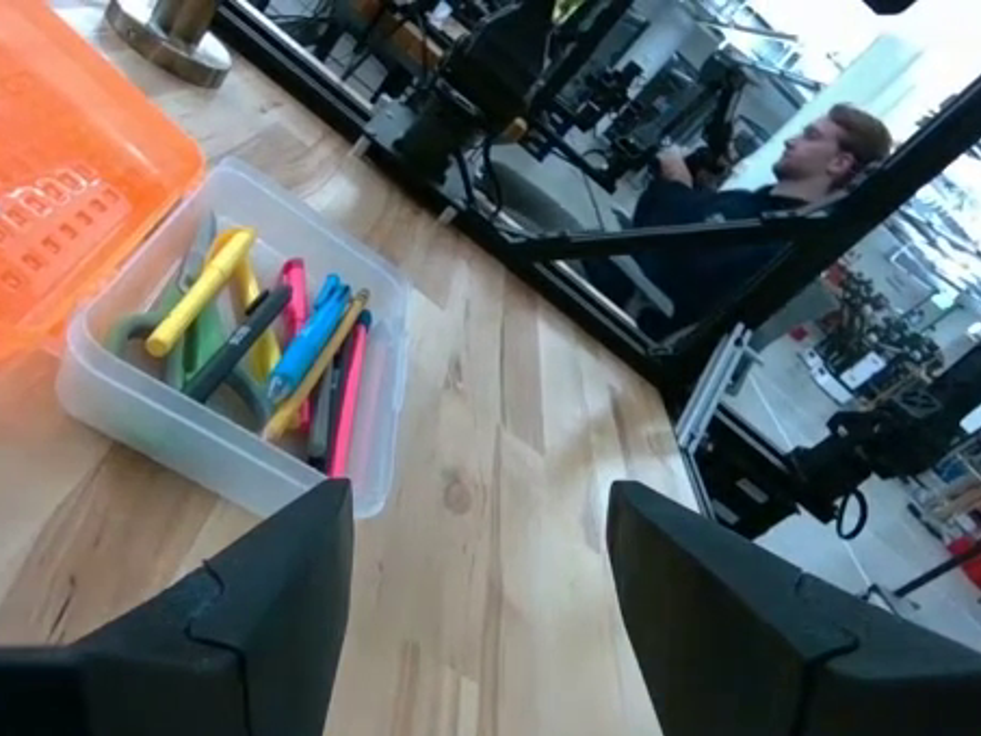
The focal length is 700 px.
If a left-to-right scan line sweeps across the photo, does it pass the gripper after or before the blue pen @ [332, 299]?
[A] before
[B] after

[B] after

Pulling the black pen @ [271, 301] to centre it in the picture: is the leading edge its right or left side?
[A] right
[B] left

[A] right

